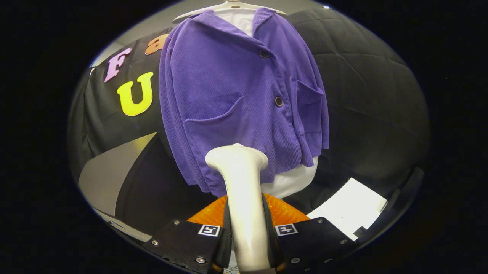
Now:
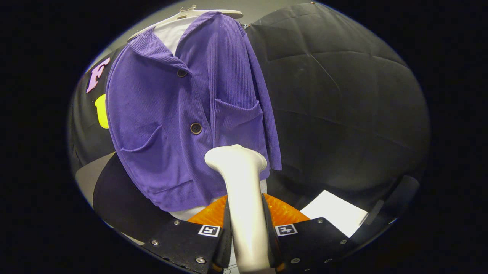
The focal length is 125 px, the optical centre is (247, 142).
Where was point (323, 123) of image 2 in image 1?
[352, 114]
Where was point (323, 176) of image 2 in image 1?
[350, 163]
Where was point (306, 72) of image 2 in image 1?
[336, 69]
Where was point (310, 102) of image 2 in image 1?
[340, 95]
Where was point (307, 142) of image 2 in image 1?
[337, 131]
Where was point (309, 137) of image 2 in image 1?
[339, 126]
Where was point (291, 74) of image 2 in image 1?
[323, 70]
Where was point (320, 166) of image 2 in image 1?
[348, 154]
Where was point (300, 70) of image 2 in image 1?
[331, 67]
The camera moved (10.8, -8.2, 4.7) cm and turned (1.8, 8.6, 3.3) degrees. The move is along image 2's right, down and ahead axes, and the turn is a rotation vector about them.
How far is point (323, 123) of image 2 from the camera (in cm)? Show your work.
In image 1: (352, 114)
Lens distortion: too large to triangulate
Estimated depth ≈ 50.5 cm
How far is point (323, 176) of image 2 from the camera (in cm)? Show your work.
In image 1: (350, 163)
Lens distortion: too large to triangulate
Estimated depth ≈ 57.6 cm
